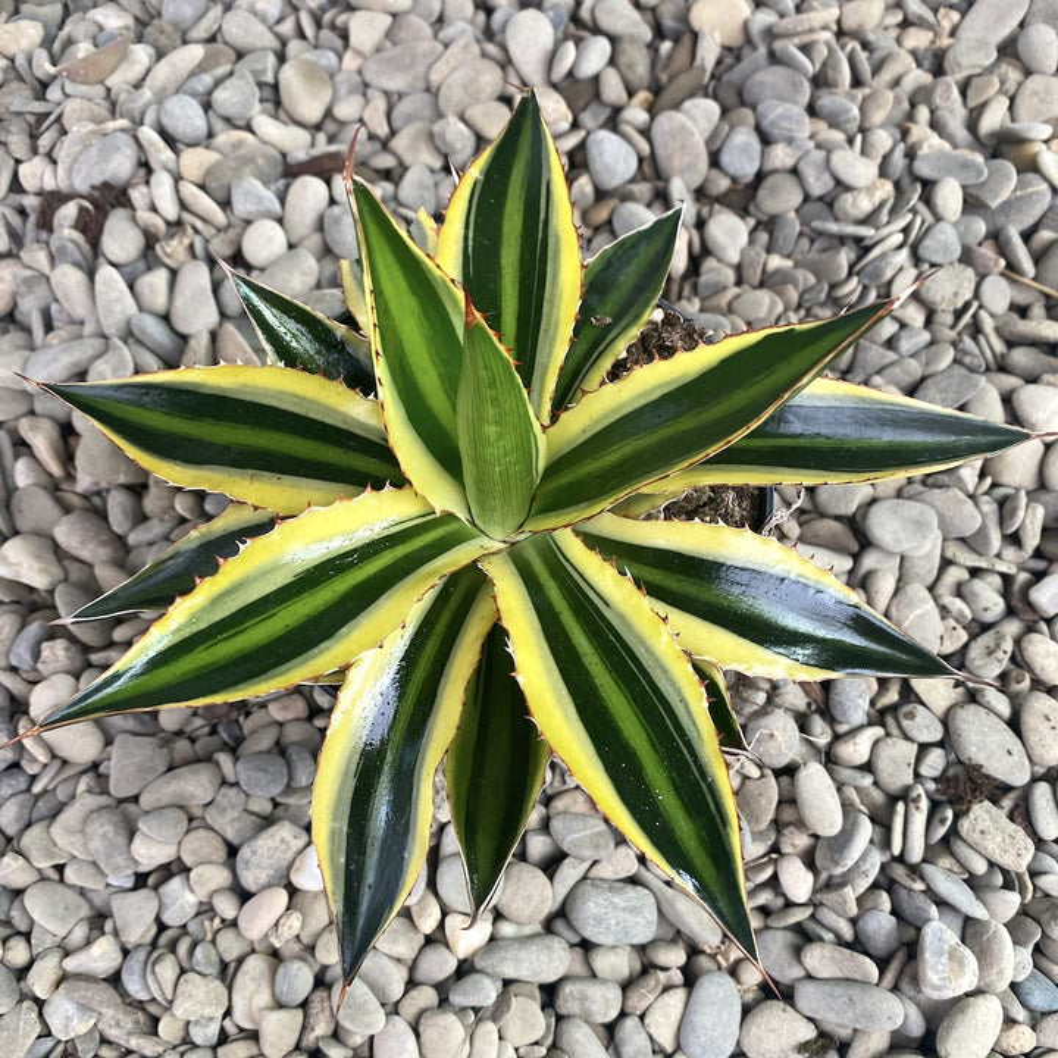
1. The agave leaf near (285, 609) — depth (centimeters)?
40.3 cm
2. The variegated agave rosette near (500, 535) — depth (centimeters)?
44.1 cm
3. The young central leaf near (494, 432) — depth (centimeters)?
40.2 cm
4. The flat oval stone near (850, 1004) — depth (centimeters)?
54.8 cm
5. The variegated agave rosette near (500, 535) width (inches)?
10.9 in
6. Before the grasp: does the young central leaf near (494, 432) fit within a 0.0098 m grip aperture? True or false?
False
